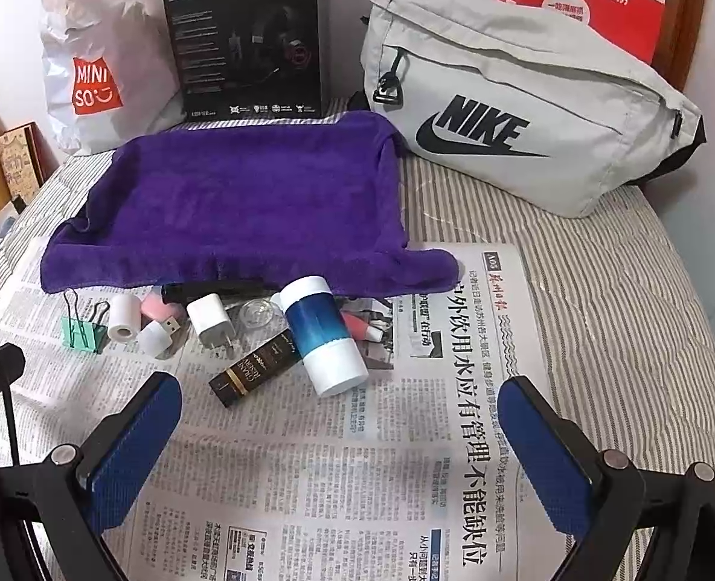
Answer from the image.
> Depth of point (47, 379) from the viewer? No need to be exact.
23 cm.
> Depth of the striped sheet @ (634, 282) from the viewer? No need to be exact.
31 cm.
> Depth of point (305, 537) from the viewer? No need to be exact.
18 cm.
> Depth of point (332, 568) from the viewer? No need to be exact.
17 cm.
> Depth of point (308, 540) from the viewer? No need to be exact.
18 cm.
> Depth of point (420, 296) from the viewer? No need to be exact.
30 cm.
> Camera-to-point (142, 281) range? No need to be exact.
29 cm.
> Checking: how far is point (560, 335) from my camera right now? No need to be exact.
27 cm.
